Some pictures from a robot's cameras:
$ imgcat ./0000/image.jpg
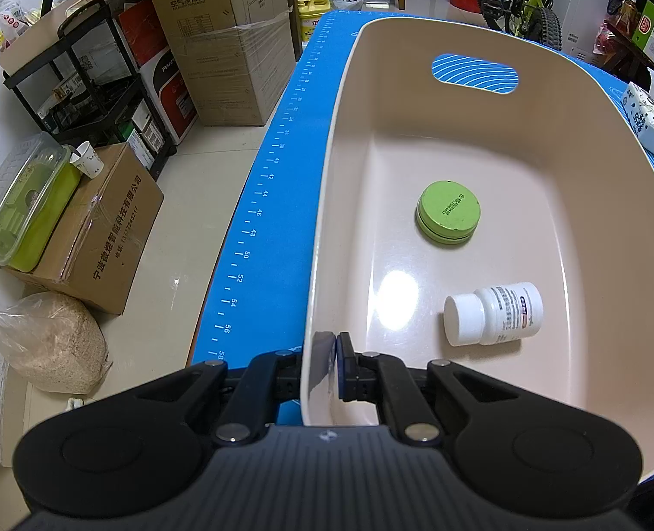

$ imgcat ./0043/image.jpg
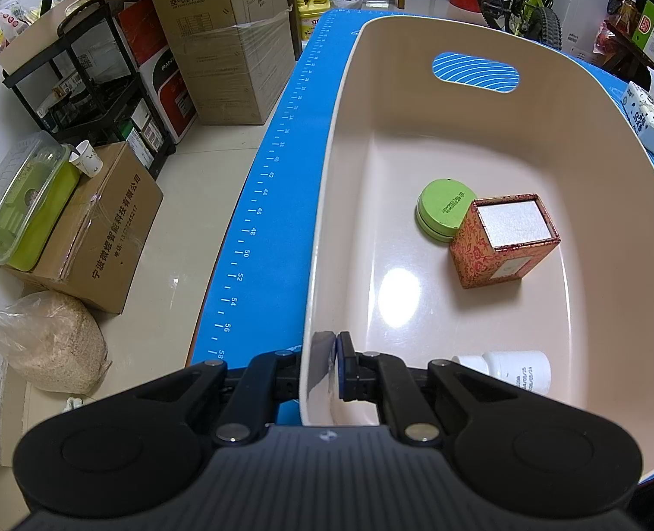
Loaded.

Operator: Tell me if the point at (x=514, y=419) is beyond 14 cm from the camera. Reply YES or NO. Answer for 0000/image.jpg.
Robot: NO
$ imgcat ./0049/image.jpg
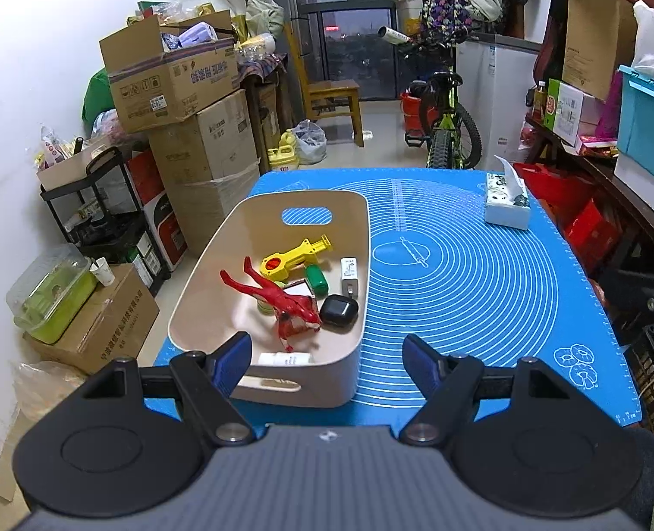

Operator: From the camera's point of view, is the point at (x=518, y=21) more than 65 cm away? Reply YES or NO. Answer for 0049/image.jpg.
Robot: YES
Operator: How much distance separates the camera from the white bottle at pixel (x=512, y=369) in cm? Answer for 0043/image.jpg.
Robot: ~14.6 cm
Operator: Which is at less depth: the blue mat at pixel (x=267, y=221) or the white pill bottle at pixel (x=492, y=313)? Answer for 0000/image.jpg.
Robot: the white pill bottle
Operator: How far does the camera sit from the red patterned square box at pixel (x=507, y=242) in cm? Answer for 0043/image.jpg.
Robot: ~16.5 cm
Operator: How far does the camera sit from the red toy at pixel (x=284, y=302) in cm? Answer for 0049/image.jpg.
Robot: ~35.9 cm
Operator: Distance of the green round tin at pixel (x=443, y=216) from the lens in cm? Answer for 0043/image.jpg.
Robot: ~21.7 cm
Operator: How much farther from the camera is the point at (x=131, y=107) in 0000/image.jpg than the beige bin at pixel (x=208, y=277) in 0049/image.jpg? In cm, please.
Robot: 33.3 cm
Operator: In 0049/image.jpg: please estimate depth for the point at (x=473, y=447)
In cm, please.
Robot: ~5.0 cm
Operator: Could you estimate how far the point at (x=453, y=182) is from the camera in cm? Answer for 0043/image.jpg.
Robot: ~22.9 cm
